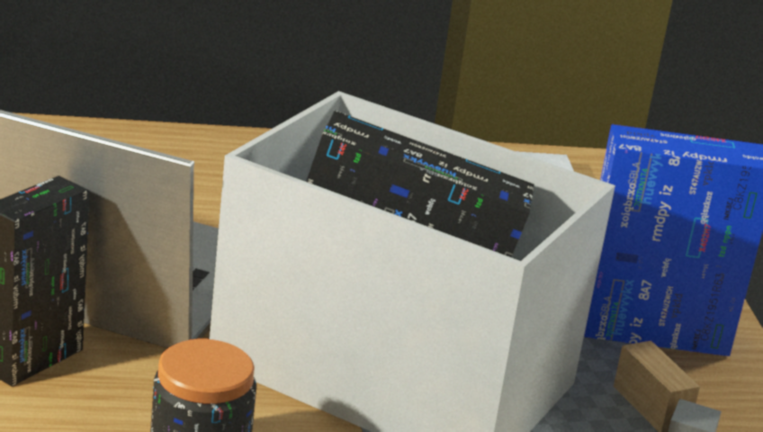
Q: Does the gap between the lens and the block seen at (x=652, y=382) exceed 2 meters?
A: no
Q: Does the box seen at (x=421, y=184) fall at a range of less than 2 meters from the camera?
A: yes
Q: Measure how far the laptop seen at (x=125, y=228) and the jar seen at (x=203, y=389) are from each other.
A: 0.2 meters
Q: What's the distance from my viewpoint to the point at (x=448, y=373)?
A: 1.4 meters
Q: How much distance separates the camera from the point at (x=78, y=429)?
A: 1.4 meters
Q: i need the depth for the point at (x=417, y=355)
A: 1.4 meters
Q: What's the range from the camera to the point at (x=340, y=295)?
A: 1.5 meters
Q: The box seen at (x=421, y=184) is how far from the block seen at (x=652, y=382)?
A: 0.3 meters
